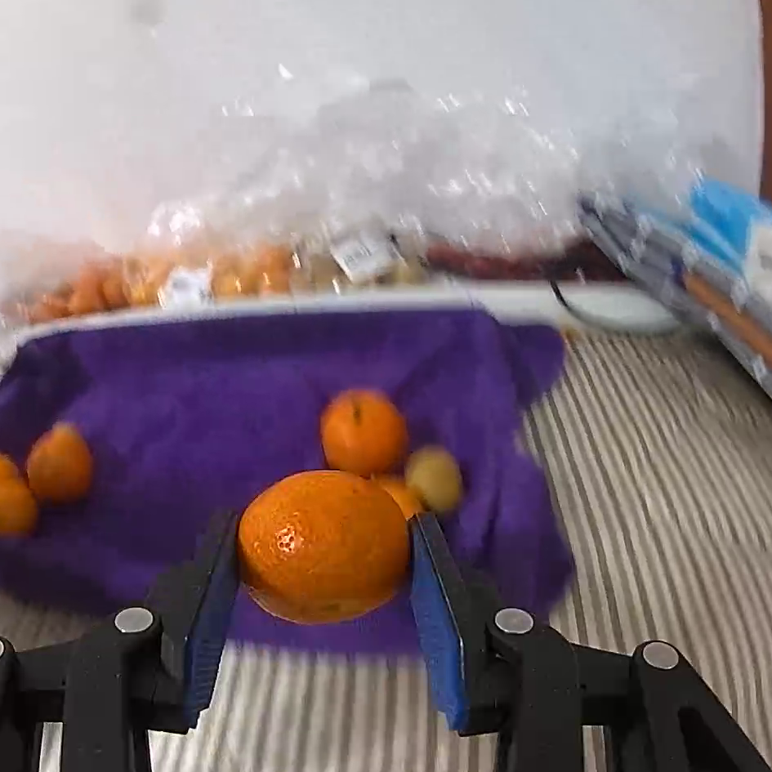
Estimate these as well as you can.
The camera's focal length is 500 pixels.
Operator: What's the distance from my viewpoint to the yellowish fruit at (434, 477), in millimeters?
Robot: Approx. 213 mm
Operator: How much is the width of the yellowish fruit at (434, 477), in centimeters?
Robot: Approx. 3.0 cm
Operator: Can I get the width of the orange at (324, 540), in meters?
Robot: Approx. 0.038 m
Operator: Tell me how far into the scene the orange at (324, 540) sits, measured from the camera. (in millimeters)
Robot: Approx. 101 mm
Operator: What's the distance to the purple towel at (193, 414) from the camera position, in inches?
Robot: Approx. 12.5 in
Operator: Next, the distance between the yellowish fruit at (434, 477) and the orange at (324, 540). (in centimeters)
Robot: Approx. 12.2 cm
